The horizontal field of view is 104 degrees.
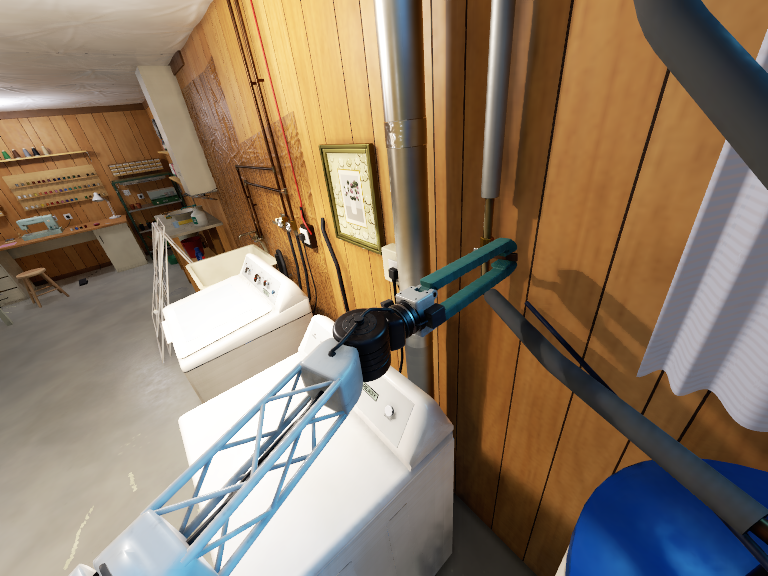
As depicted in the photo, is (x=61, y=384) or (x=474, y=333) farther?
(x=61, y=384)

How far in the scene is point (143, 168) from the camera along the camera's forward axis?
16.781 feet

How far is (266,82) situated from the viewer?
145.3 centimetres

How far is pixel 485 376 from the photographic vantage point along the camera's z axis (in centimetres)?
105.8

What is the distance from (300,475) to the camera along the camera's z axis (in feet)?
1.177

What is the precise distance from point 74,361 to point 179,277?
1.809m

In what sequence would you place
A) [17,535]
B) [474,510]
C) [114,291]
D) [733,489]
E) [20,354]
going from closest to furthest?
[733,489], [474,510], [17,535], [20,354], [114,291]

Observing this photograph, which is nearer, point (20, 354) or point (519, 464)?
point (519, 464)

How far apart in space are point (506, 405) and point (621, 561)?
630mm

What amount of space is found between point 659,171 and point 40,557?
9.691ft

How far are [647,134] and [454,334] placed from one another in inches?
29.76

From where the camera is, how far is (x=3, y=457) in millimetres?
2112

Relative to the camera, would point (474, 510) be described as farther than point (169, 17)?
No

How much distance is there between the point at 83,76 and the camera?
273.4cm

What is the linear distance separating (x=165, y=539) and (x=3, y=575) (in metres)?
2.460

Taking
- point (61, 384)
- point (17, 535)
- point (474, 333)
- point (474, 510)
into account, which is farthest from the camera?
point (61, 384)

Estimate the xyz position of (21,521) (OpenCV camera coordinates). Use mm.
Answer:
(-2082, 1341, 1725)

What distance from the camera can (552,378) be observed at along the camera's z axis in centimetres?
84.4

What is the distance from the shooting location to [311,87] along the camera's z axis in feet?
3.892

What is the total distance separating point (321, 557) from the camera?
0.703 meters

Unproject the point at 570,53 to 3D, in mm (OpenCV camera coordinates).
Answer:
(336, -422, 541)

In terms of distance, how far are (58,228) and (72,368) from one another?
3.013 meters

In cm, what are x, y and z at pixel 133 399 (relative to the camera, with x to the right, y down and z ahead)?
(-205.6, 91.5, 246.6)
